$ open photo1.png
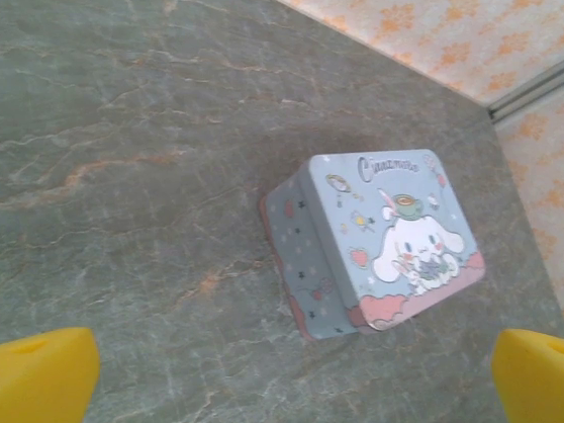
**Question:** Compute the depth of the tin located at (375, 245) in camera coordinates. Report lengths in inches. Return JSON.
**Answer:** {"estimate_in": 11.2}

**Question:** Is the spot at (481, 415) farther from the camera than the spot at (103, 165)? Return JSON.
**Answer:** {"estimate": true}

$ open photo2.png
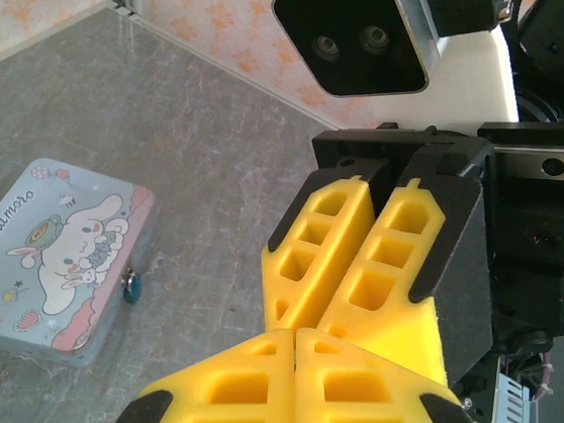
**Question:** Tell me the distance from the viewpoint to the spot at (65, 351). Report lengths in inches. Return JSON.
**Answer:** {"estimate_in": 12.7}

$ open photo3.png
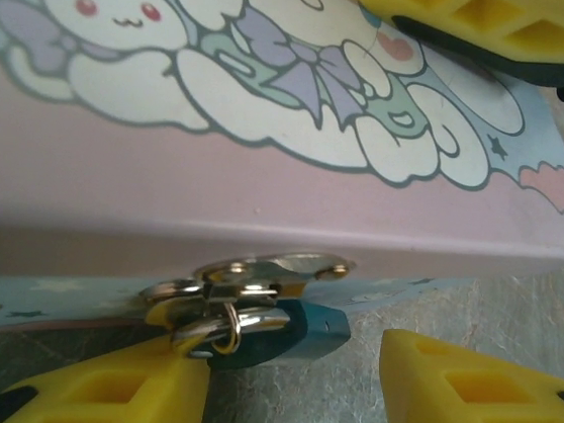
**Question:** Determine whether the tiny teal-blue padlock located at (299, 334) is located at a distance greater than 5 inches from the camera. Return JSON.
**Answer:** {"estimate": false}

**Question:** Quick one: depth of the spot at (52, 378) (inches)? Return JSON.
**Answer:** {"estimate_in": 2.7}

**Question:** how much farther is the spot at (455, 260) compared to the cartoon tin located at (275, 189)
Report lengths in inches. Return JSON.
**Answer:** {"estimate_in": 0.8}

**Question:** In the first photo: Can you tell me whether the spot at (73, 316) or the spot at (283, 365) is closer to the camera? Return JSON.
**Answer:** {"estimate": "spot at (73, 316)"}

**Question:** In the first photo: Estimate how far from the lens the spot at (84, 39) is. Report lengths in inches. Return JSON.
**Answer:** {"estimate_in": 11.9}

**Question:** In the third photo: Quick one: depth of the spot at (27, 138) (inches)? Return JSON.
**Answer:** {"estimate_in": 1.2}

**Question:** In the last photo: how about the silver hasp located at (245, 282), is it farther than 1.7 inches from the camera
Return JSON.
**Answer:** {"estimate": true}

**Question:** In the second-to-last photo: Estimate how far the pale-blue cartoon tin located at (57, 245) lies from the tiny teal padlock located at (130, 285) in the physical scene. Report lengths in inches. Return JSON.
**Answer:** {"estimate_in": 3.1}

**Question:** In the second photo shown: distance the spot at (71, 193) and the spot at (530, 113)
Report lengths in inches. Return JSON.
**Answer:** {"estimate_in": 15.5}

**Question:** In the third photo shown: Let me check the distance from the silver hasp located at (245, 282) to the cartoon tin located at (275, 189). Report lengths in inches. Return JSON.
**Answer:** {"estimate_in": 0.7}

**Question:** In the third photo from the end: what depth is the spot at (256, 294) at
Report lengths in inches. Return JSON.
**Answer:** {"estimate_in": 12.0}

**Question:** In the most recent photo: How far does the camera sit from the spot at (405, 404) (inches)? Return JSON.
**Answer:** {"estimate_in": 3.0}

